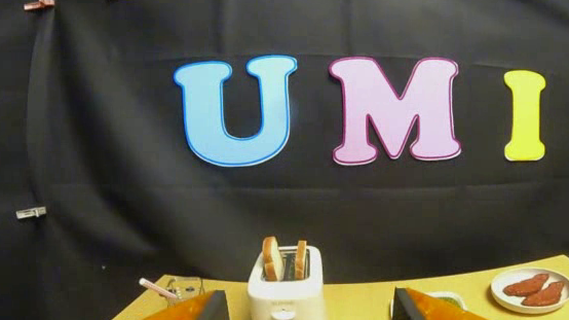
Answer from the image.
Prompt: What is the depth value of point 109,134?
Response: 31.3 in

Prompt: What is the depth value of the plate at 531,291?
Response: 20.3 in

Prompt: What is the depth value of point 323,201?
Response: 32.3 in

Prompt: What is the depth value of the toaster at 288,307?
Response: 17.8 in

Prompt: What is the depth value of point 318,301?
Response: 18.1 in

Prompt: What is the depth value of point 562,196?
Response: 31.2 in

